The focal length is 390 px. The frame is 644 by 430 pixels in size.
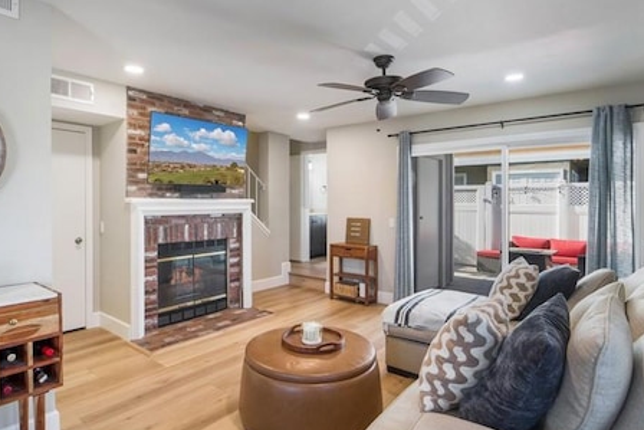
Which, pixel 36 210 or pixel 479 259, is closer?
pixel 36 210

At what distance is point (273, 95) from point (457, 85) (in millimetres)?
1887

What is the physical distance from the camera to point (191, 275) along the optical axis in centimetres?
455

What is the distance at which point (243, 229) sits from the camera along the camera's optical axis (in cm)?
499

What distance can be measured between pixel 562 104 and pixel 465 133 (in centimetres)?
102

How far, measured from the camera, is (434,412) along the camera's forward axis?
1.53 m

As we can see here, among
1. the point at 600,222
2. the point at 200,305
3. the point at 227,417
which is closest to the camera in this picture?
the point at 227,417

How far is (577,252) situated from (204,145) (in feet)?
14.7

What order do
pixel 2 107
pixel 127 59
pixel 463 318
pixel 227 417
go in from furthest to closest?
pixel 127 59 > pixel 227 417 > pixel 2 107 > pixel 463 318

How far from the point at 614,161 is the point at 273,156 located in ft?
14.6

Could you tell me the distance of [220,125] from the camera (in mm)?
4544

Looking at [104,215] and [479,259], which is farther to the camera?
[479,259]

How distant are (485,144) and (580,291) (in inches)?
95.7

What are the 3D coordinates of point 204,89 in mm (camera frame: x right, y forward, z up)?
(-1223, 3955, 1300)

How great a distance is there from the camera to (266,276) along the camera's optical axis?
20.5ft

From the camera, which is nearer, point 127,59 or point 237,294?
point 127,59

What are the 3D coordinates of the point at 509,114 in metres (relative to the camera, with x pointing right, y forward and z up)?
(2.13, 4.53, 1.16)

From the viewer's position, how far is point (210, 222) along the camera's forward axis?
4.65m

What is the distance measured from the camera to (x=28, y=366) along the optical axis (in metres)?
1.82

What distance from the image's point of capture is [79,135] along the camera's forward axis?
404 centimetres

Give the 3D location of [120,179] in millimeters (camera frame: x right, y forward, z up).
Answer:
(-2095, 3937, 376)

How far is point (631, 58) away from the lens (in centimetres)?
320

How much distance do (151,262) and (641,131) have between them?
497 centimetres
